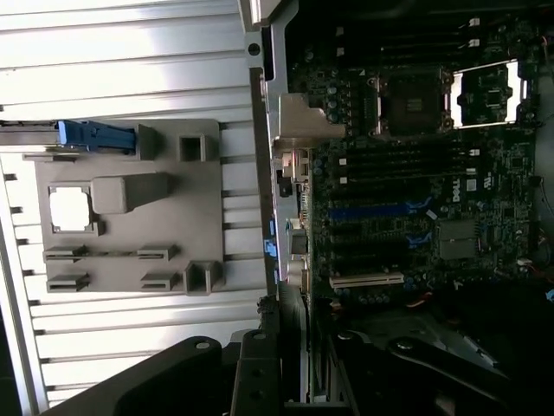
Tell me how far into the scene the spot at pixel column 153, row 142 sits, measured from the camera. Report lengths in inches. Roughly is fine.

I'd say 16 inches.

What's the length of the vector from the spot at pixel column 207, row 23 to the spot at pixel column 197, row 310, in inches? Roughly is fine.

Somewhere around 13 inches.

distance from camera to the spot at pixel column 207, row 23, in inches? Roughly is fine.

Depth: 15 inches.

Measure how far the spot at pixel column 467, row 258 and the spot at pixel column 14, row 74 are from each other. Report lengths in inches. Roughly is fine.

They're about 23 inches apart.

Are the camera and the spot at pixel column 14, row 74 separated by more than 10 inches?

yep

